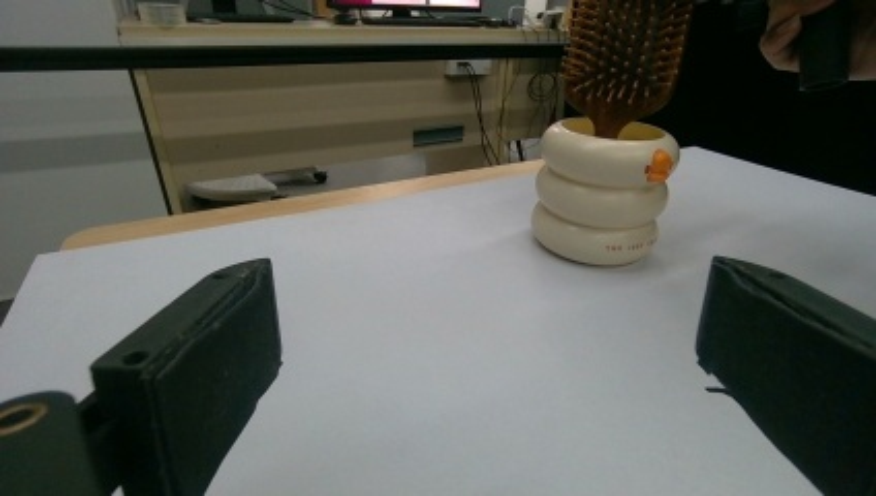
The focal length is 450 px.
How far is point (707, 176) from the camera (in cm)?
55.8
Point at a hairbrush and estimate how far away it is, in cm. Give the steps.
Position in the image: (624, 56)
Opposite edges: (562, 69), (678, 69)
Size in pixels = 678 − 562 = 116 px
True size ≈ 8.2 cm
Distance from the camera = focal length × true size / size in pixels = 450 × 8.2 / 116 = 31.8 cm
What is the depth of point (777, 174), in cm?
57.4
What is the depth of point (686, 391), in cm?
23.8
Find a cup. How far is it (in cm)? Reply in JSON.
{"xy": [604, 193], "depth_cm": 32.4}
